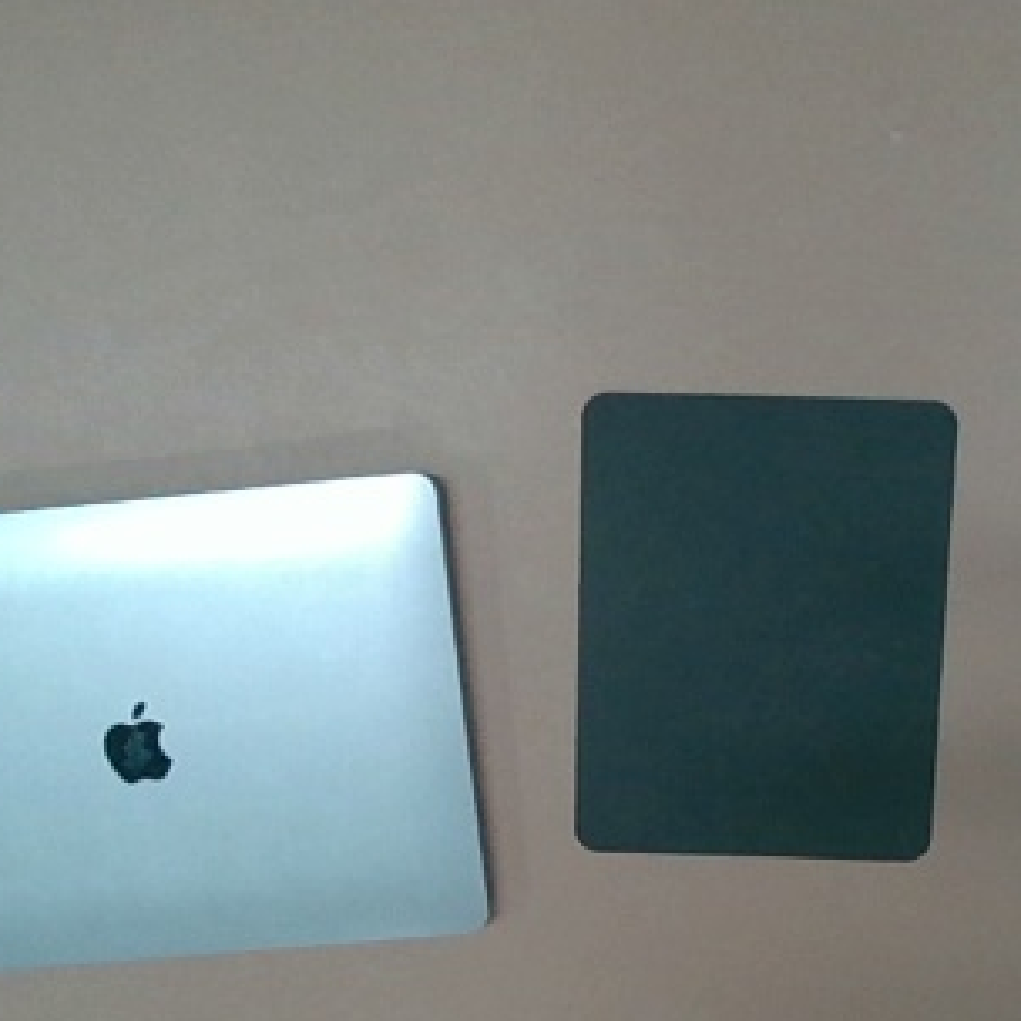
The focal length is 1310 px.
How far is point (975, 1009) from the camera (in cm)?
62.0
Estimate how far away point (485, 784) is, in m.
0.603
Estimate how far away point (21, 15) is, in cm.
54.8
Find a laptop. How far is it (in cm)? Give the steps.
Position in the image: (115, 730)
Edge pixels: (107, 506), (151, 954)
Size in pixels = √((151 − 107)² + (954 − 506)²) = 450 px
Real size ≈ 21.1 cm
Distance = focal length × real size / size in pixels = 1310 × 21.1 / 450 = 61.4 cm
